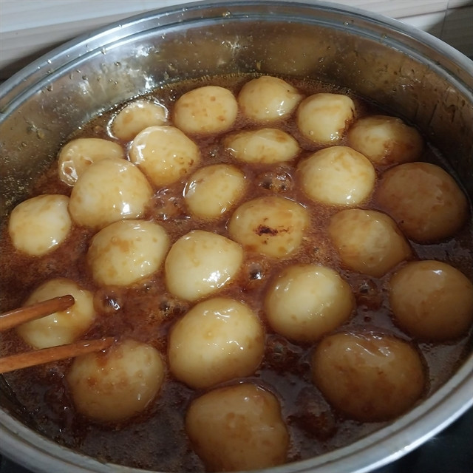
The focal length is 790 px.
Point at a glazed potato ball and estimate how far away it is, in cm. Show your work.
Location: (369, 375)
Edge pixels: (311, 362), (423, 387)
Apparent size = sqrt((423 - 311)^2 + (387 - 362)^2) = 115 px
Physical size ≈ 5.3 cm
Depth = focal length * physical size / apparent size = 790 * 5.3 / 115 = 36.4 cm
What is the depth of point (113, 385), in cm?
37.4
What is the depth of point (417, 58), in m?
0.457
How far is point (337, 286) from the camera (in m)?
0.399
